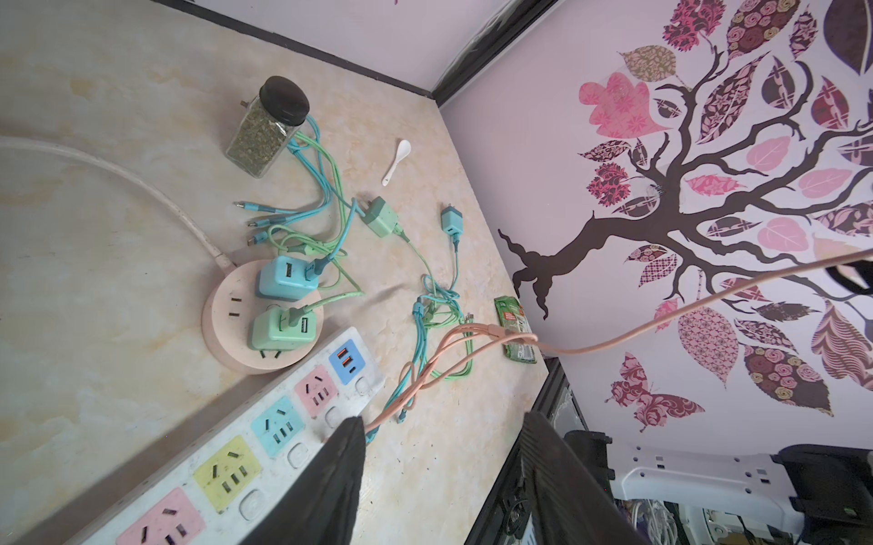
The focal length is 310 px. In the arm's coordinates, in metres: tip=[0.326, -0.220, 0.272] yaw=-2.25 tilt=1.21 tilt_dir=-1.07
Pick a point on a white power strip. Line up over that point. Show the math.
White power strip: pixel (237, 448)
Spot straight below the gripper: (218, 460)
Offset right in the image: about 0.011 m
Offset up in the image: about 0.007 m
Image right, in the arm's axes = (cos(yaw), sin(yaw)) = (cos(-2.25), sin(-2.25)) = (-0.628, -0.778)
Image up, in the arm's axes = (-sin(yaw), cos(yaw)) = (0.778, -0.628)
Move = offset right * image right + offset up * image up = 0.011 * (-0.628, -0.778) + 0.007 * (0.778, -0.628) = (-0.001, -0.013) m
Target = tip + move = (0.326, -0.220) + (-0.001, -0.013) = (0.325, -0.233) m
Distance to move = sqrt((-0.001)^2 + (-0.013)^2) = 0.013 m
Already lined up (within 0.02 m)? 0.013 < 0.02, so yes
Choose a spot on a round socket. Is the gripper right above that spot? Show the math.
Round socket: pixel (221, 339)
Spot straight below the gripper: (218, 460)
Offset right in the image: about -0.026 m
Offset up in the image: about 0.080 m
Image right, in the arm's axes = (cos(yaw), sin(yaw)) = (cos(-2.25), sin(-2.25)) = (-0.628, -0.778)
Image up, in the arm's axes = (-sin(yaw), cos(yaw)) = (0.778, -0.628)
Move = offset right * image right + offset up * image up = -0.026 * (-0.628, -0.778) + 0.080 * (0.778, -0.628) = (0.079, -0.030) m
Target = tip + move = (0.326, -0.220) + (0.079, -0.030) = (0.405, -0.250) m
Distance to move = sqrt(0.079^2 + (-0.030)^2) = 0.085 m
Lined up (within 0.02 m)? 0.085 >= 0.02, so no
